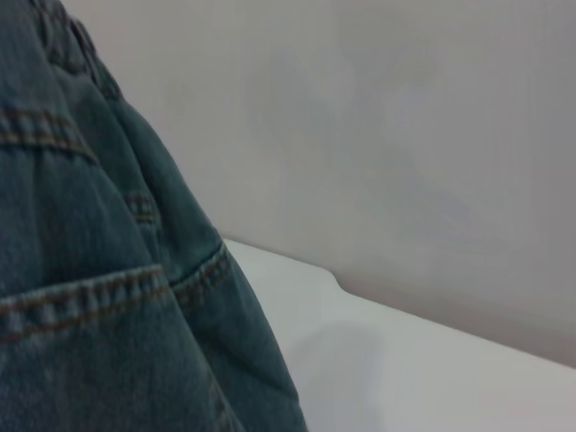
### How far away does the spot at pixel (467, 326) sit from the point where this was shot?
17.1 in

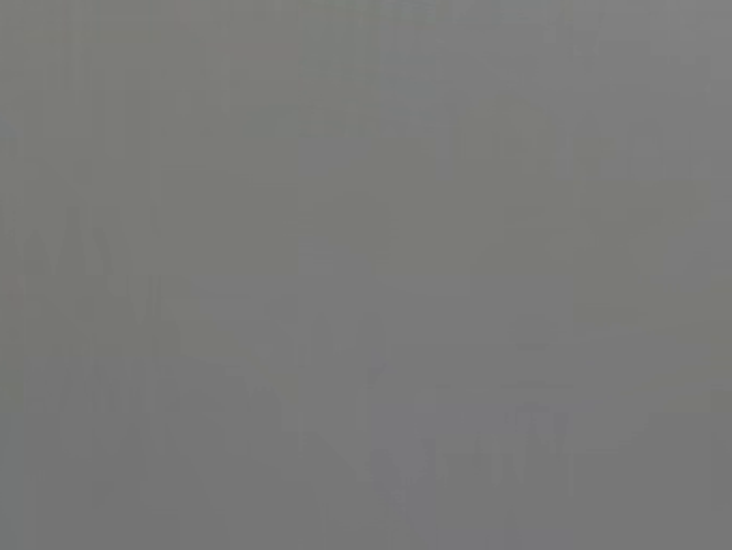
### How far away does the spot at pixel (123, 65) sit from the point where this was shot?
9.2 in

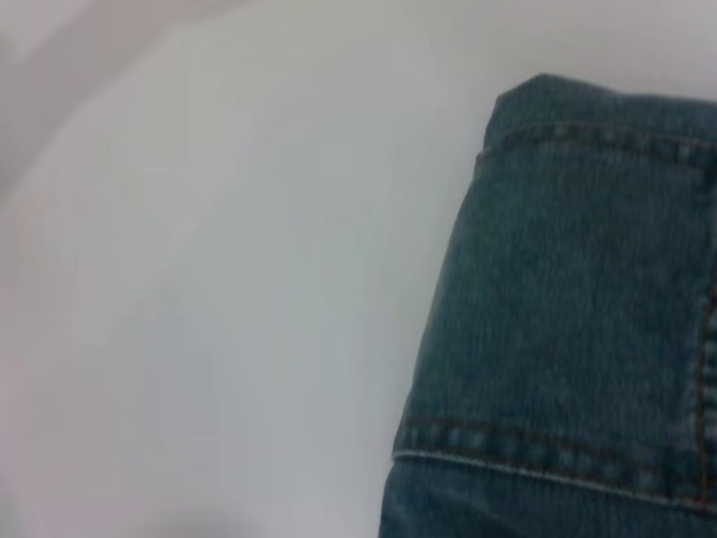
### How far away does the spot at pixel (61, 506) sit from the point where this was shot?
10.4 in

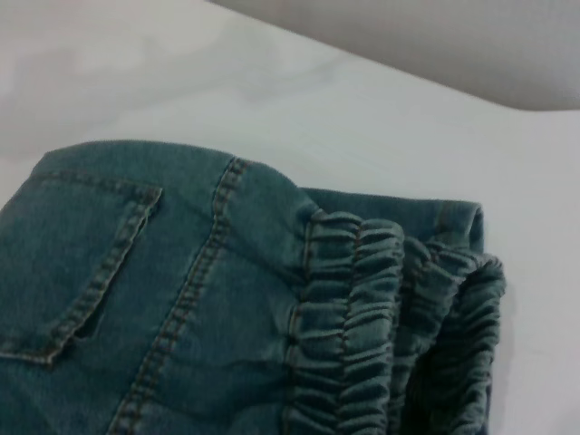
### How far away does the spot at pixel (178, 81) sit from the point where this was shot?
15.6 in

